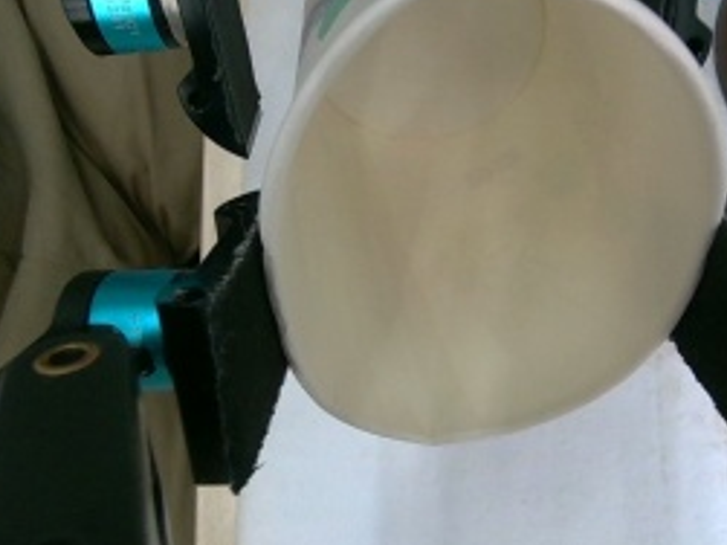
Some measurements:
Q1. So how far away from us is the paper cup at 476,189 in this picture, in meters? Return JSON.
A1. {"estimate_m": 0.138}

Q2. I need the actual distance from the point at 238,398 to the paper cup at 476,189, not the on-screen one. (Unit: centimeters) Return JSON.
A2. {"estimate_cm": 7.7}

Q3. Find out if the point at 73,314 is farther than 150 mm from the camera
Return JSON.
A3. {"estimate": false}

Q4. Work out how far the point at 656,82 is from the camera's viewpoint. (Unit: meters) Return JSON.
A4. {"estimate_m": 0.080}

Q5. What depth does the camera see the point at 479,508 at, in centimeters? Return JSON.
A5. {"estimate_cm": 20.6}

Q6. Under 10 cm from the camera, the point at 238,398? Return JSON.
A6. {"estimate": true}

